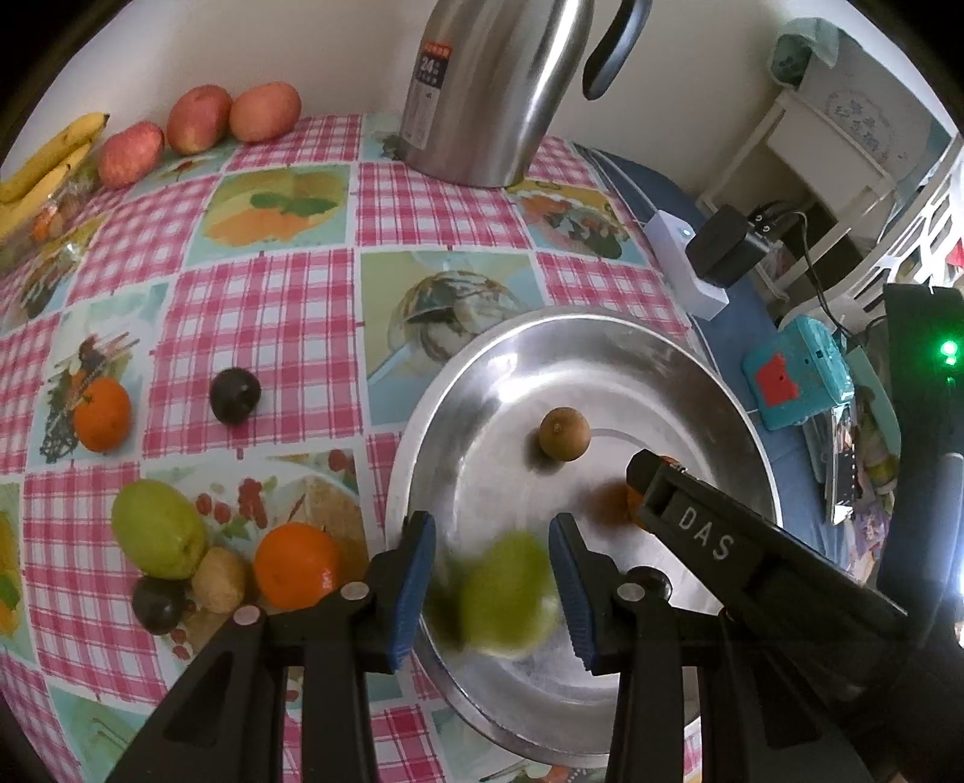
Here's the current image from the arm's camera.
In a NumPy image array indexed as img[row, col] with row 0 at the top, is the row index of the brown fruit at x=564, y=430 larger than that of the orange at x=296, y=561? no
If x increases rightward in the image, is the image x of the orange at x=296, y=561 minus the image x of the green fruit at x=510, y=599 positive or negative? negative
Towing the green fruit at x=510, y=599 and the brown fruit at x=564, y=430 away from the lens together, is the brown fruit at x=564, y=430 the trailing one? no
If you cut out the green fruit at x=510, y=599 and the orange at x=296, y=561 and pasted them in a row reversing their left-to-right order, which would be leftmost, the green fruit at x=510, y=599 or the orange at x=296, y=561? the green fruit
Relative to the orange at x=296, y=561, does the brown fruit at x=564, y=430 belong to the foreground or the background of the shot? the background
